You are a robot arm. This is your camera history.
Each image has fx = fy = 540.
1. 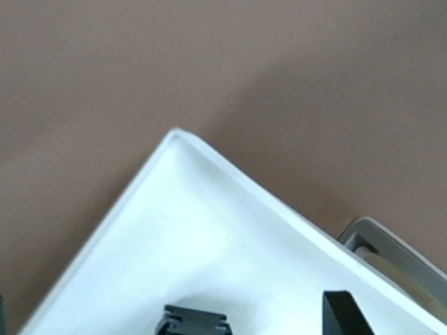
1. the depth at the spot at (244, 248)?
28.3 cm.
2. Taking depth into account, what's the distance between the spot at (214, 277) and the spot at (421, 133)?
17.6 cm.
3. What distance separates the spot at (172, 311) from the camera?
27.9 cm.
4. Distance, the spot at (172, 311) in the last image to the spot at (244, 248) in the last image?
4.8 cm.
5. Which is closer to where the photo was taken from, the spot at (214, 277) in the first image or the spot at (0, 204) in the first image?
The spot at (214, 277) in the first image.
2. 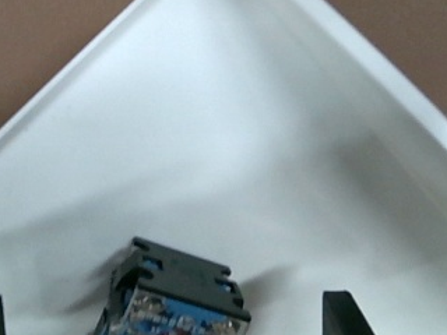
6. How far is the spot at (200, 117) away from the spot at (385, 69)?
6.0 cm.
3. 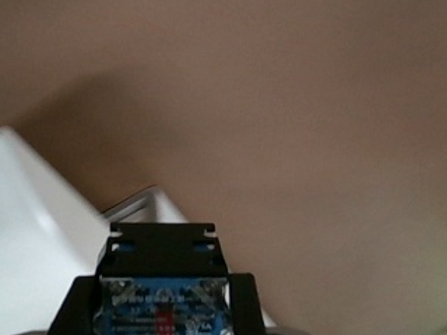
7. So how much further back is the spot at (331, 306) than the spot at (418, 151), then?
11.5 cm.
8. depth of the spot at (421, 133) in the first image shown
36.3 cm.
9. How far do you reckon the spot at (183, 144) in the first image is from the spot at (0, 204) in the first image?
14.6 cm.
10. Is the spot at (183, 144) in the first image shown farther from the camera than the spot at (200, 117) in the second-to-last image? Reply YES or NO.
YES.
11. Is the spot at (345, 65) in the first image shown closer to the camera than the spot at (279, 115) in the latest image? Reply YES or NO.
YES.
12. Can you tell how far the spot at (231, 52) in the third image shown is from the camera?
40.9 cm.
